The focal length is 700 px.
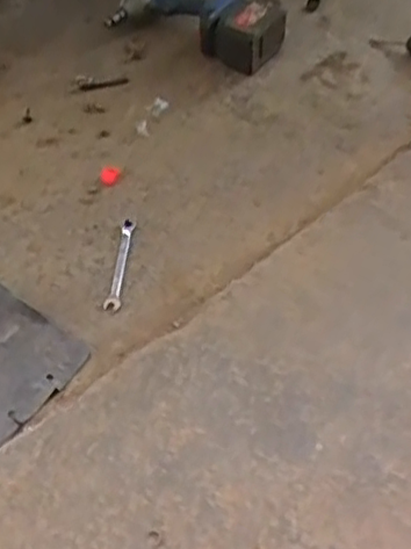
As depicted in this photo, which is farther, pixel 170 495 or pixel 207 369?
pixel 207 369

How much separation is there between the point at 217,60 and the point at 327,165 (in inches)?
10.62

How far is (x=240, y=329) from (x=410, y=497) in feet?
0.85

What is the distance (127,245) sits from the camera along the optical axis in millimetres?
933

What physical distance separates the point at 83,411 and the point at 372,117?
643 mm

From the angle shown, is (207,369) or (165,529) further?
(207,369)

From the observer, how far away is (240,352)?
0.80 m

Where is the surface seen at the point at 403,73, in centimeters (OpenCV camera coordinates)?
(31.4, -31.9, 115.8)

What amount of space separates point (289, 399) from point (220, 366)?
0.280ft

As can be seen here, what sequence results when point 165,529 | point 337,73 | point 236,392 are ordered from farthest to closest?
point 337,73
point 236,392
point 165,529

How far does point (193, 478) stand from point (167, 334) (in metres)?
0.19

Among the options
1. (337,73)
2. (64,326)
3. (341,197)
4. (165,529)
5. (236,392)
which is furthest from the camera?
(337,73)

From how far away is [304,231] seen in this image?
923mm

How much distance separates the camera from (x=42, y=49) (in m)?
1.24

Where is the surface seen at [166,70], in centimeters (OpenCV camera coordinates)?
(-6.4, -33.0, 115.7)

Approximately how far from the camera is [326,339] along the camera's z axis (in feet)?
2.67

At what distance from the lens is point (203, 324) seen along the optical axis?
82.3 cm

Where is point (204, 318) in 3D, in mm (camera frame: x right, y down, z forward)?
(-1, 52, 829)

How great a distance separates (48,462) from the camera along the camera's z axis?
28.21 inches

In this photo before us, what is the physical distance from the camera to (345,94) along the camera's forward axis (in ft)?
3.66

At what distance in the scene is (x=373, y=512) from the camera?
66.9 centimetres

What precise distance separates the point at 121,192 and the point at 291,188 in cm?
24.1

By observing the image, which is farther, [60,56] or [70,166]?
[60,56]
